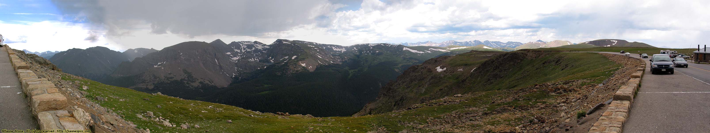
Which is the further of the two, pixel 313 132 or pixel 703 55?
pixel 703 55

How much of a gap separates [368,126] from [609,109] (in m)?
19.2

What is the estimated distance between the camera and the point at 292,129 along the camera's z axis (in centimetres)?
2366

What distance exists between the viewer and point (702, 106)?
1347cm

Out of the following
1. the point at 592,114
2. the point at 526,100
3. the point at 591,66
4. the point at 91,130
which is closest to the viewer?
the point at 91,130

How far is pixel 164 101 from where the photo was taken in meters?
27.0

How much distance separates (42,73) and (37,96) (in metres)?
17.7

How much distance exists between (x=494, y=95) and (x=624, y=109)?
21270 millimetres

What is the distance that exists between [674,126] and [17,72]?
4064 centimetres

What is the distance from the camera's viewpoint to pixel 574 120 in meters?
14.2

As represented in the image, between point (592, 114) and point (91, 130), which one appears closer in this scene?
point (91, 130)

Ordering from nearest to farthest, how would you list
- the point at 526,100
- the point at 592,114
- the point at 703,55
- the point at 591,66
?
1. the point at 592,114
2. the point at 526,100
3. the point at 591,66
4. the point at 703,55

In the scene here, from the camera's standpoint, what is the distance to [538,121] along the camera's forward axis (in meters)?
17.4

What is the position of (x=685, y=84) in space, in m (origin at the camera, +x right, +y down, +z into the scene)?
(25.25, 1.36, 20.02)

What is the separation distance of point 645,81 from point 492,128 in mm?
14311

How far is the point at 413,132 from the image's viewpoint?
79.3 feet

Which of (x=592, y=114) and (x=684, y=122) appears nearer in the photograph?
(x=684, y=122)

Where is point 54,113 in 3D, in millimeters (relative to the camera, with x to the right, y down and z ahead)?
(-11183, 1747, 9750)

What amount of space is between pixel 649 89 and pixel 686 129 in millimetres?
10582

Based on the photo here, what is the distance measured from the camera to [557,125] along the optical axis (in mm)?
14797

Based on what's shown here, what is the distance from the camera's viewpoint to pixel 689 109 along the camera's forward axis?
42.8 ft

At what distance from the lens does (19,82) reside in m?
17.3

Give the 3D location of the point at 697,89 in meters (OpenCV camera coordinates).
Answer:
(23.34, 1.56, 17.84)
